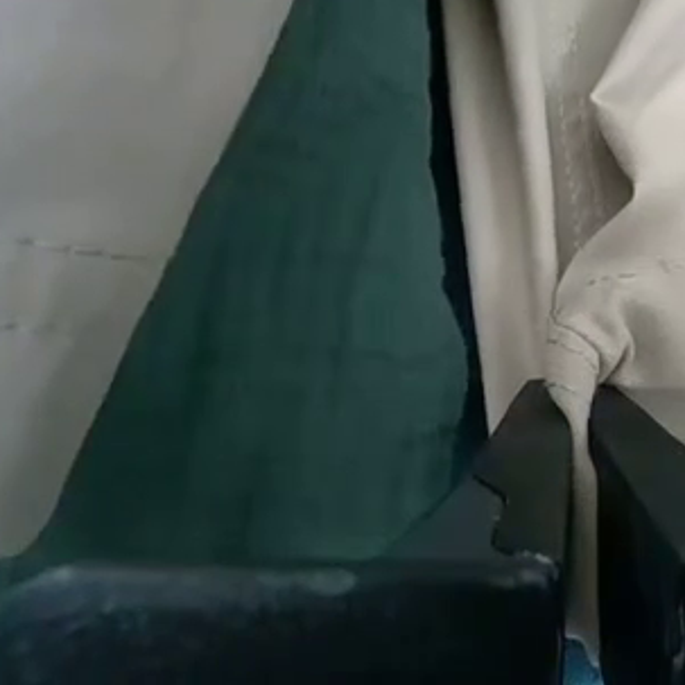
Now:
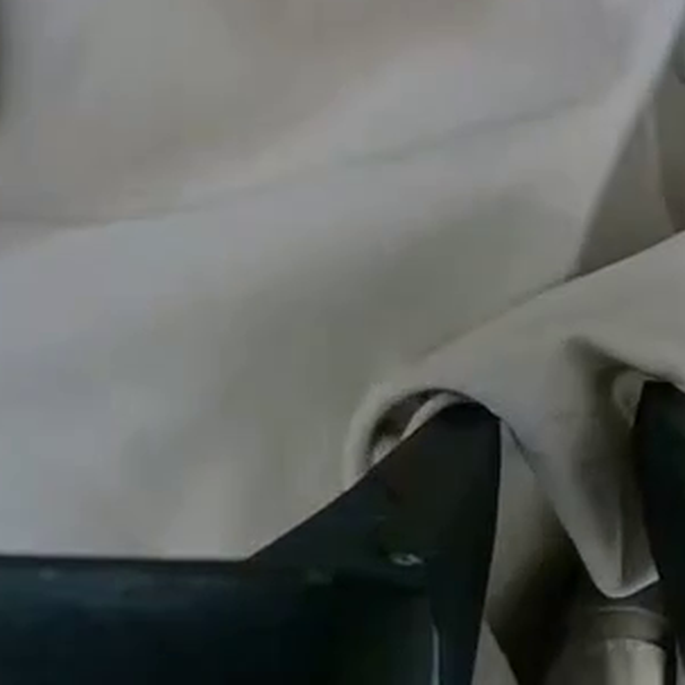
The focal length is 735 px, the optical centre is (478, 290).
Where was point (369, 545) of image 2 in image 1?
on the gripper
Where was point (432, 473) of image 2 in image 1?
on the gripper
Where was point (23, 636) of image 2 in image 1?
on the gripper
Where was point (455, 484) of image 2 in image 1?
on the gripper
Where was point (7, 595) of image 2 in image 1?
on the gripper
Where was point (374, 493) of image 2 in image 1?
on the gripper
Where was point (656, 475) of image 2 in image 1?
on the gripper
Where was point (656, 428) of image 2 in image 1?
on the gripper
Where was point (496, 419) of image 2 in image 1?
on the gripper
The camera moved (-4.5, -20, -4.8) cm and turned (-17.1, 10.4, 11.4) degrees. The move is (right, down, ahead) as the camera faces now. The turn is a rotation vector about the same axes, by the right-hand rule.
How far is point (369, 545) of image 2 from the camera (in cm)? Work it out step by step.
In image 1: it moves with the camera, so can't triangulate
Depth by eye ≈ 6.0 cm
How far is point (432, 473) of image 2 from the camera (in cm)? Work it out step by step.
In image 1: it moves with the camera, so can't triangulate
Depth by eye ≈ 7.5 cm
